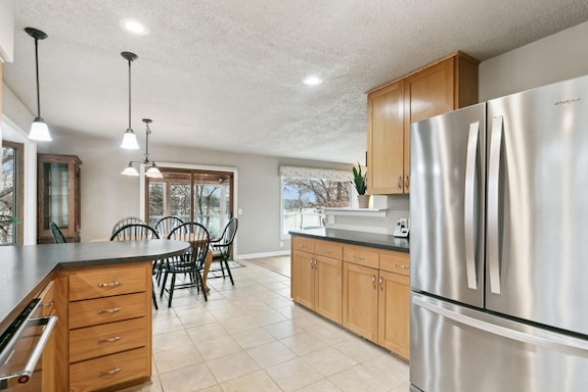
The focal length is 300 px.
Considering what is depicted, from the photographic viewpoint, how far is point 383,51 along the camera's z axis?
2.24 metres

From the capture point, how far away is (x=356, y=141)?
5.36 m

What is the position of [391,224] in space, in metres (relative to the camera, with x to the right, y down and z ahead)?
(0.99, 0.29, 3.07)

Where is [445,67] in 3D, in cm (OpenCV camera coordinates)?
(118, -100, 235)

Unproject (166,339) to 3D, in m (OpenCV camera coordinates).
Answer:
(-1.16, 1.30, 2.64)

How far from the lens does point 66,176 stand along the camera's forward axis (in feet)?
13.9

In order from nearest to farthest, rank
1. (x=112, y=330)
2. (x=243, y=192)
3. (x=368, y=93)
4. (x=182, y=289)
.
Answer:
(x=112, y=330) < (x=368, y=93) < (x=182, y=289) < (x=243, y=192)

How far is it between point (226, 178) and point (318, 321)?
160 inches

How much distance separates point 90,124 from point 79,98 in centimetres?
116

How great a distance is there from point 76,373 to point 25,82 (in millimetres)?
2633

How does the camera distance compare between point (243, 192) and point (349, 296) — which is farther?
point (243, 192)

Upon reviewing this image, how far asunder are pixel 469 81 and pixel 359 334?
230 centimetres

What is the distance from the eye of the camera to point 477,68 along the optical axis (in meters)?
2.46

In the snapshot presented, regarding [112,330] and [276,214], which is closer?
[112,330]

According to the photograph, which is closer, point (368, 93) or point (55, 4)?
point (55, 4)

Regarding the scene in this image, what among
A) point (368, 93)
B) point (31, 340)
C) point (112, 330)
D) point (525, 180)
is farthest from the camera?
point (368, 93)

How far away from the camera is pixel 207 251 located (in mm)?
3867

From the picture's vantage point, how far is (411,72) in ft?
8.51

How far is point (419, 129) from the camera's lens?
6.43 feet

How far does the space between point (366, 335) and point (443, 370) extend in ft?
2.83

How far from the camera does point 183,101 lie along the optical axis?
3251mm

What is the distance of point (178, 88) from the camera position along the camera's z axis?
9.44ft

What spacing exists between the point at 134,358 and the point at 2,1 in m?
2.16
